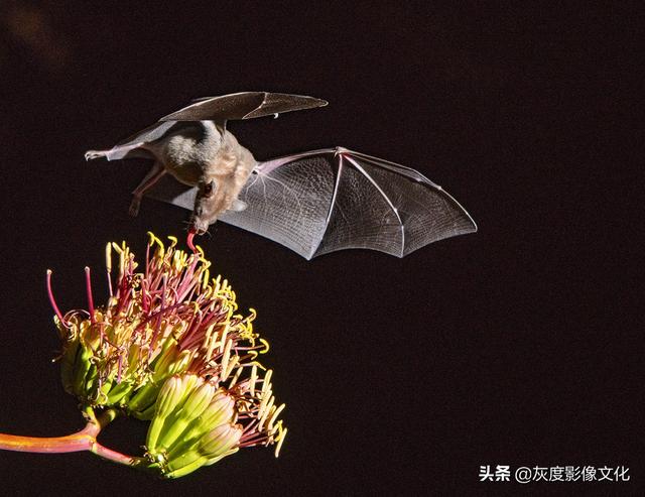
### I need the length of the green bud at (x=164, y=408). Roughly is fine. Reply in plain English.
4 centimeters or so.

